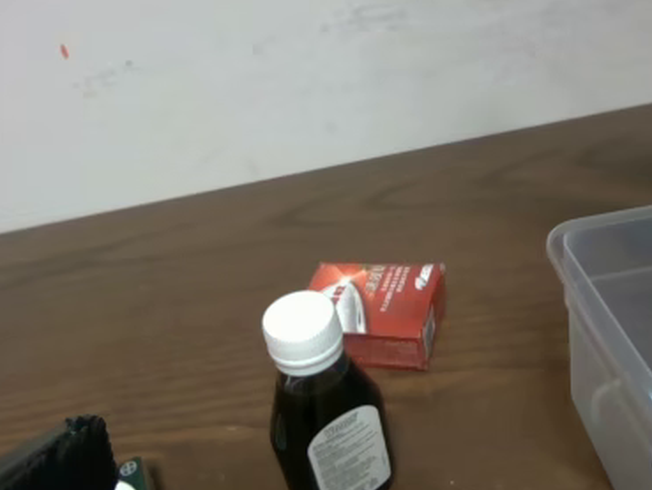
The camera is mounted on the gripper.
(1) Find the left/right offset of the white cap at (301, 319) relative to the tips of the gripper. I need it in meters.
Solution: Left 0.026m.
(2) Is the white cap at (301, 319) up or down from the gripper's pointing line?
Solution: Down.
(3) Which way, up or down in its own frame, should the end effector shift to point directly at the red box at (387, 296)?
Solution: Down.
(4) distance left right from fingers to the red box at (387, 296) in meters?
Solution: Right 0.011m.
